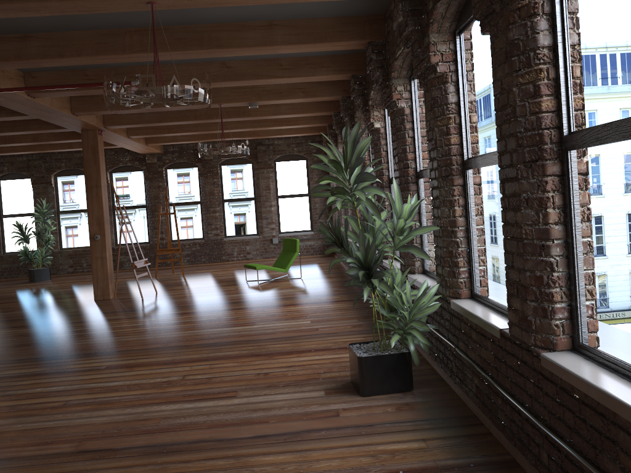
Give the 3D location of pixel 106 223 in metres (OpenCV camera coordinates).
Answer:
(-3.81, 0.23, 9.95)

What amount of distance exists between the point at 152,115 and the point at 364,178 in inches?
75.8

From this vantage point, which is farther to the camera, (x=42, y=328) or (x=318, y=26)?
(x=42, y=328)

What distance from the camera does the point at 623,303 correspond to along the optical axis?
7.38 feet

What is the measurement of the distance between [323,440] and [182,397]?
149 cm

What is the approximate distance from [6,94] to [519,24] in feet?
20.5

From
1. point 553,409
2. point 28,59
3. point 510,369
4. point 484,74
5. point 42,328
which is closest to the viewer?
point 553,409

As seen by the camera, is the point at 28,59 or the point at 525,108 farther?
the point at 28,59

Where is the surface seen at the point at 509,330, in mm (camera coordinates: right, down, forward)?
(1082, 663, 3039)

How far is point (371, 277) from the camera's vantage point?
412 centimetres

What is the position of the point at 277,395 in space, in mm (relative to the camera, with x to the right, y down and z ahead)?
(-299, 1451, 4307)

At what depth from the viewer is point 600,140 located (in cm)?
232

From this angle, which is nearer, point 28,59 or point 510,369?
point 510,369

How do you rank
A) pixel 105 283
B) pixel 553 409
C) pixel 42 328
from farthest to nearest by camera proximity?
pixel 105 283 → pixel 42 328 → pixel 553 409

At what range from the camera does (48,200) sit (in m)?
14.5

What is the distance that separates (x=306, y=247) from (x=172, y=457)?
1158 centimetres

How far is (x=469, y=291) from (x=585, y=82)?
80.3 inches

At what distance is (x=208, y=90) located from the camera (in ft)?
13.7

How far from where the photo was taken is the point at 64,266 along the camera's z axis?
14574mm

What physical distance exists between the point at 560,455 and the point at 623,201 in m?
1.22

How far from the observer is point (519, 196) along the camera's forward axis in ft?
9.11

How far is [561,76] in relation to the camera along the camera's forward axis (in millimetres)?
2599

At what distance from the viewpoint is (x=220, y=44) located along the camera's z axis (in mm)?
5569
